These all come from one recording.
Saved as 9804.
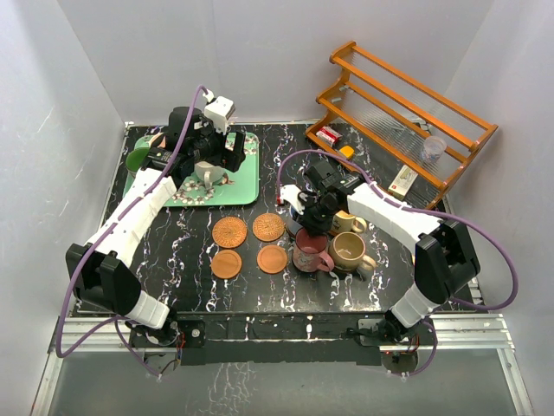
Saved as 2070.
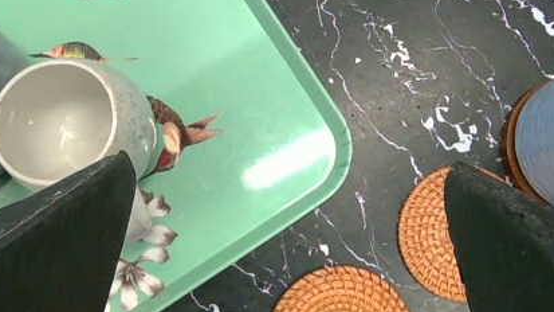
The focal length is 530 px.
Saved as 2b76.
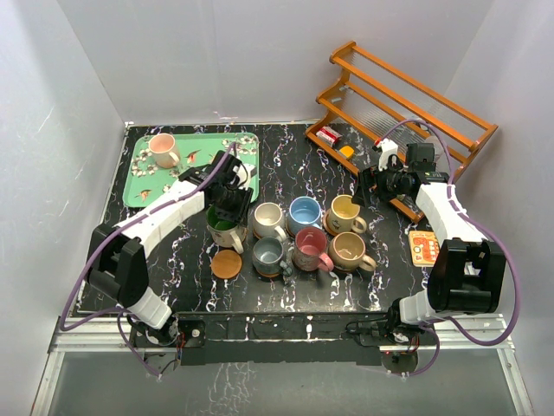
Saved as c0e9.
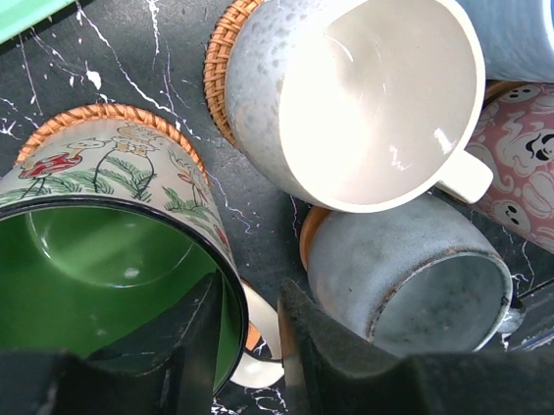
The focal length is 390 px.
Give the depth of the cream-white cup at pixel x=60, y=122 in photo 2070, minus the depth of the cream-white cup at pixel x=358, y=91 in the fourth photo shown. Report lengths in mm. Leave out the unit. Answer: 197
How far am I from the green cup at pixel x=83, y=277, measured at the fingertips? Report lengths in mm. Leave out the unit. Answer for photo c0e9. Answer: 104
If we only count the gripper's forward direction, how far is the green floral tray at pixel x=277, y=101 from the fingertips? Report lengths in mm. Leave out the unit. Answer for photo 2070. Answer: 182
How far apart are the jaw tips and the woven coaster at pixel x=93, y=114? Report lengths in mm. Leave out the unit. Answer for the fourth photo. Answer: 120
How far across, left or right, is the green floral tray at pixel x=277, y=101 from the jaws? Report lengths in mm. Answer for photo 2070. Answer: left: 11
